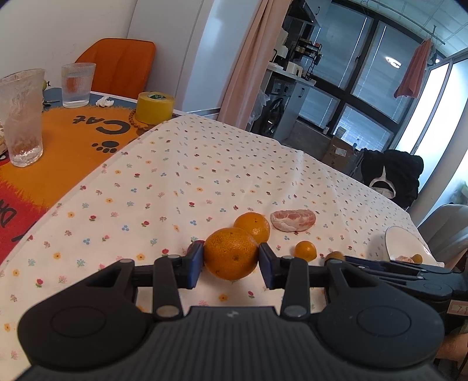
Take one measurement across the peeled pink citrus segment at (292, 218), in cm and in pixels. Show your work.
True size ≈ 2.8 cm
Opposite edges: (292, 209), (293, 231)
Apparent size = √((293 − 292)² + (231 − 209)²) = 22 px
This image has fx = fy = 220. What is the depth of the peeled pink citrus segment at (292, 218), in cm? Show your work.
Distance from the camera = focal length × true size / apparent size = 220 × 2.8 / 22 = 28.0 cm
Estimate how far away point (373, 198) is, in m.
0.479
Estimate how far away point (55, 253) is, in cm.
14.1
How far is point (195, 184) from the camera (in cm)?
28.5
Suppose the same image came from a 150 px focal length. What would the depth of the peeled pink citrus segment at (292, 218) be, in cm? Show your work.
Distance from the camera = focal length × true size / apparent size = 150 × 2.8 / 22 = 19.1 cm
